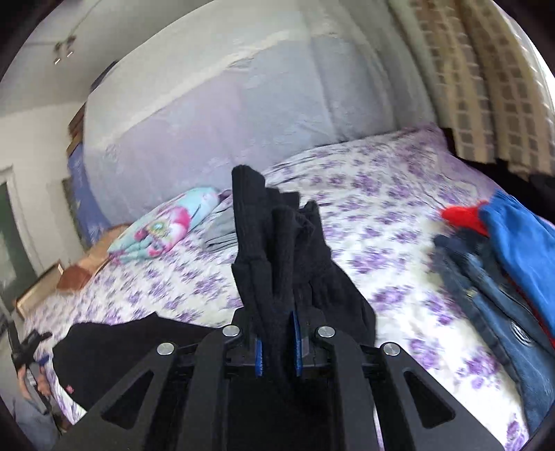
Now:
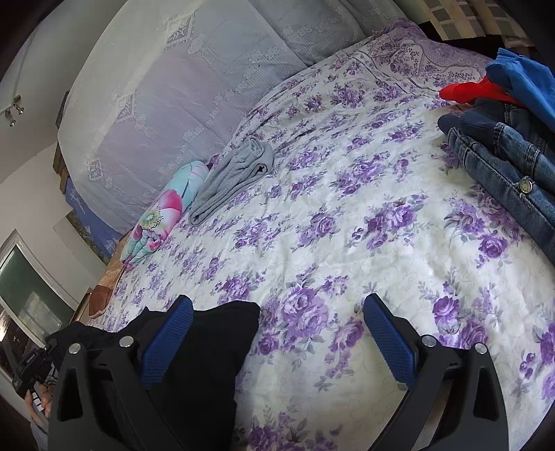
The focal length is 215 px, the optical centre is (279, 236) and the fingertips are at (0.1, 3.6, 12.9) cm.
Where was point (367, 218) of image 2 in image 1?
[374, 293]
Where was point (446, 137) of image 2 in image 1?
[435, 249]
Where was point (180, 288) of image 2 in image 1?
[199, 306]
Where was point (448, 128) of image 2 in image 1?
[438, 245]
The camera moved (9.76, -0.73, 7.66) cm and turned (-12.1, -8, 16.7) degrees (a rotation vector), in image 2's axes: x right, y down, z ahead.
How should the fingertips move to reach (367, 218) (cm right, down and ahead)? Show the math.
Match in image 1: (374, 293)
Lens distortion: too large to triangulate
Depth by eye ~ 16.8 cm
Right of the camera ~ 7.4 cm
Down from the camera ~ -1.5 cm
From the fingertips = (right, down, depth) - fingertips = (7.4, -1.5, 16.8) - (0.1, 3.6, 12.9) = (7.3, -5.1, 3.9) cm
Between the fingers? no
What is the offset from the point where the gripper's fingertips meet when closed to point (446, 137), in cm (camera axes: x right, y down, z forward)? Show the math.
Match in image 1: (435, 249)
Lens distortion: significant, but it mostly cancels in the depth
With the camera's turn undone = (435, 249) rotated by (12.1, 8, -16.7) degrees = (482, 145)
Parallax in x = 482 - 446 = 36 px
Pixels from centre = 482 - 279 = 203 px
Depth = (focal length * move right - pixels from centre * move ahead) / parallax = (215 * 9.76 - 203 * 7.66) / 36 = (2098.4 - 1554.98) / 36 = 543.42 / 36 = 15.1 cm
Right of the camera ~ 17.1 cm
Down from the camera ~ -10.2 cm
From the fingertips = (right, down, depth) - fingertips = (17.1, -10.2, 15.1) - (0.1, 3.6, 12.9) = (17.0, -13.8, 2.2) cm
Between the fingers? no
